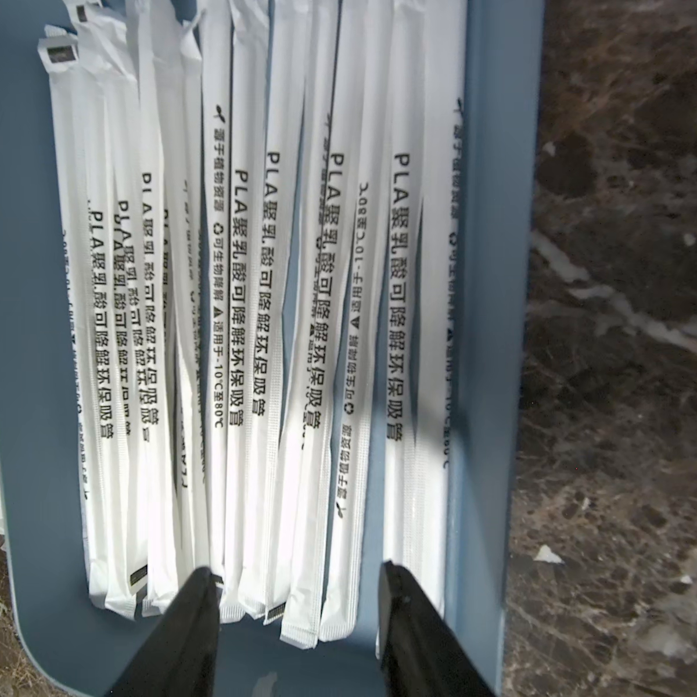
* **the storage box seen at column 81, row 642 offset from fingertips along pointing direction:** 41 millimetres.
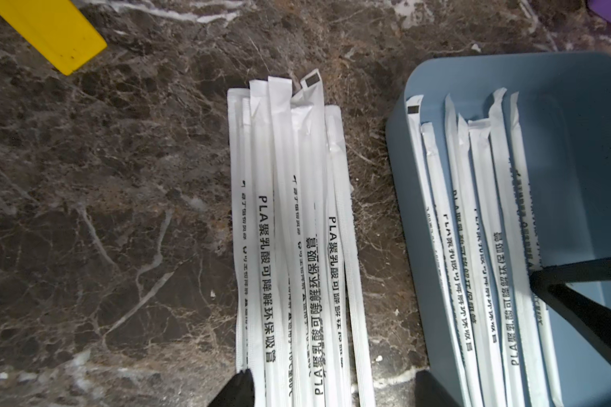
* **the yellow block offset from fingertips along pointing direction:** 108 millimetres.
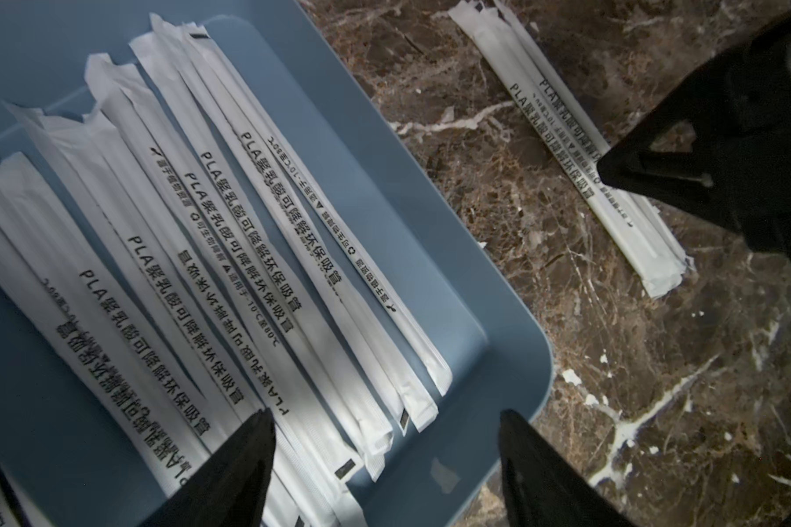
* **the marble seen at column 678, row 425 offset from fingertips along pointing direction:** 71 millimetres.
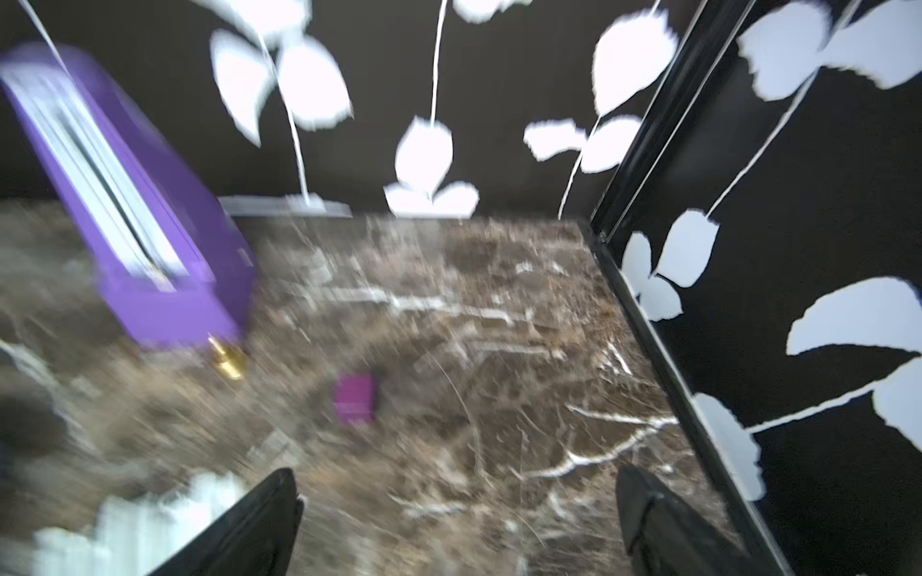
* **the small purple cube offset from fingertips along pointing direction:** 137 millimetres.
